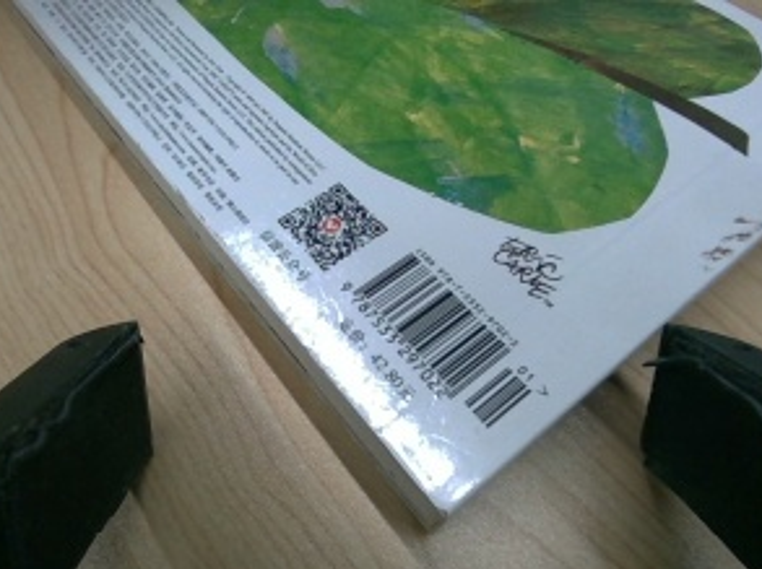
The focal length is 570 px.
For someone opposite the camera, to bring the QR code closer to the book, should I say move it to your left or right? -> left
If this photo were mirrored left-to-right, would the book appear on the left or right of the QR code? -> left
